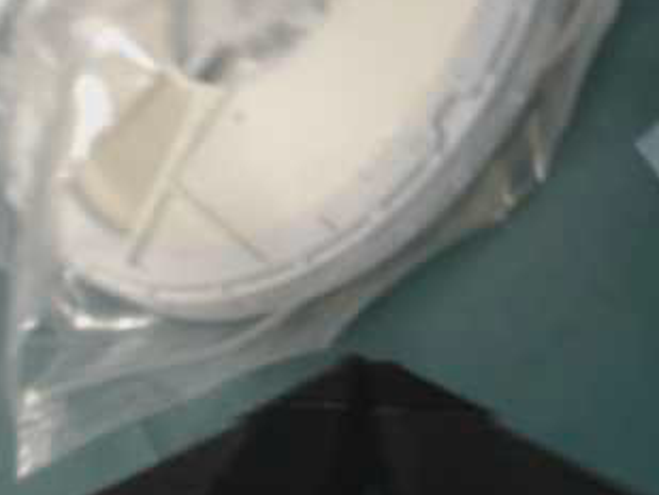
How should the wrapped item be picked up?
Gently, with a firm grip
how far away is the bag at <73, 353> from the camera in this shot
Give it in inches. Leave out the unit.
14.7
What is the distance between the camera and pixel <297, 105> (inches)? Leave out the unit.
13.7
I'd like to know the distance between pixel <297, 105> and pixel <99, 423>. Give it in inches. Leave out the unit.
3.8
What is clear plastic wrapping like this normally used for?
Protecting and packaging items
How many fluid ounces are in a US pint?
There are 16 US fluid ounces in a US pint.
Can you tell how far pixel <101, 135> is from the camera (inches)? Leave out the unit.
15.3
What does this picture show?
A blurry close-up shows a pale, rounded object inside clear plastic on a teal surface, with a dark gripper at the bottom edge.
